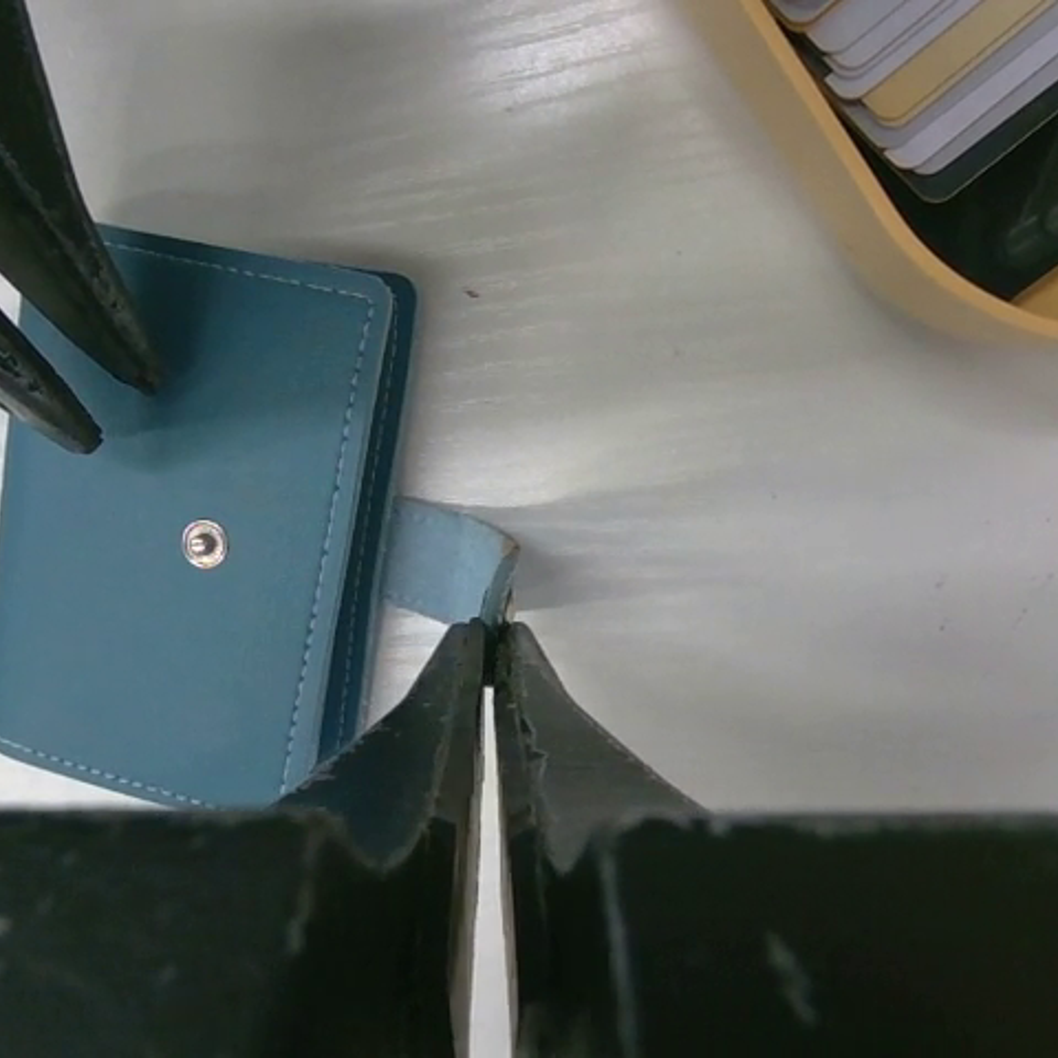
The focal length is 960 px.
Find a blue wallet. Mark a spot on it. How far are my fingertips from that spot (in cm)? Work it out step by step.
Where the fingertips would meet: pixel (487, 639), depth ≈ 15.0 cm
Blue wallet: pixel (208, 545), depth ≈ 17.2 cm
Ahead = object depth - fingertip depth = 17.2 - 15.0 = 2.2 cm
Right of the fingertips ≈ -5.1 cm
Down from the fingertips ≈ -1.4 cm
Total distance = sqrt(ahead^2 + right^2 + down^2) = sqrt(2.2^2 + (-5.1)^2 + (-1.4)^2) = 5.7 cm
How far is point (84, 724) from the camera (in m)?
0.183
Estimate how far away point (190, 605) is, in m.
0.175
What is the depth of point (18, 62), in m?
0.115
